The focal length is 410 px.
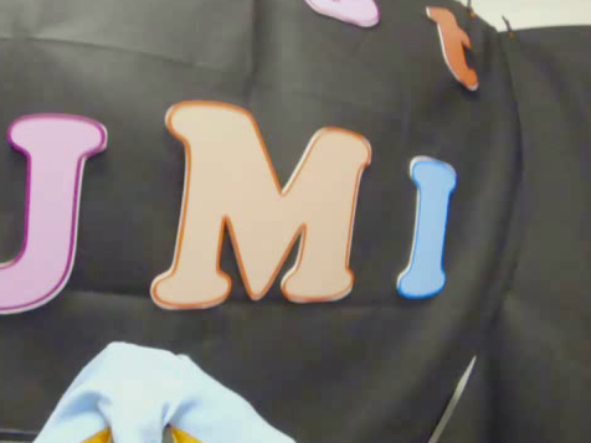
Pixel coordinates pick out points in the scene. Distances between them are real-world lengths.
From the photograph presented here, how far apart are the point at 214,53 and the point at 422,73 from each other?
42.3 cm

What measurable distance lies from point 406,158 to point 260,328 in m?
0.410

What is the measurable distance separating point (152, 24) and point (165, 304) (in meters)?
0.451

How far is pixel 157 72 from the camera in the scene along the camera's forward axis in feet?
1.605

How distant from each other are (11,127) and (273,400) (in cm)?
59.8

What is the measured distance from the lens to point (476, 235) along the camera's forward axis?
0.801 metres

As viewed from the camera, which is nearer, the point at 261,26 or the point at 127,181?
the point at 127,181

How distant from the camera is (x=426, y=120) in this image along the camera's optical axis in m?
0.724

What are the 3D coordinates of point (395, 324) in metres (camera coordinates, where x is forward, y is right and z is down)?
(0.698, 0.189, 0.199)

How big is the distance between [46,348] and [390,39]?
2.718ft

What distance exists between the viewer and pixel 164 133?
0.494m

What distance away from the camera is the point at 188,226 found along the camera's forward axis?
508mm

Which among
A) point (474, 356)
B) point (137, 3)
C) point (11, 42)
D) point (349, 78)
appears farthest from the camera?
point (474, 356)

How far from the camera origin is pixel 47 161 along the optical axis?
1.389 ft

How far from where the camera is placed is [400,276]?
2.276 ft

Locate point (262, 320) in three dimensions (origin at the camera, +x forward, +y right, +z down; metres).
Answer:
(0.572, -0.043, 0.163)

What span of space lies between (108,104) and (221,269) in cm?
29.1

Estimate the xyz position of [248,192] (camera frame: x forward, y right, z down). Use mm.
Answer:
(544, -61, -44)

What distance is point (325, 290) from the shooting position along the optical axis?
0.616m

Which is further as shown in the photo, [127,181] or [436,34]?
[436,34]

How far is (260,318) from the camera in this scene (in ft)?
1.868

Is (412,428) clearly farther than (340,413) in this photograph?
Yes

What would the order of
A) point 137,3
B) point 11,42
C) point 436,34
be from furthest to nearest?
1. point 436,34
2. point 137,3
3. point 11,42
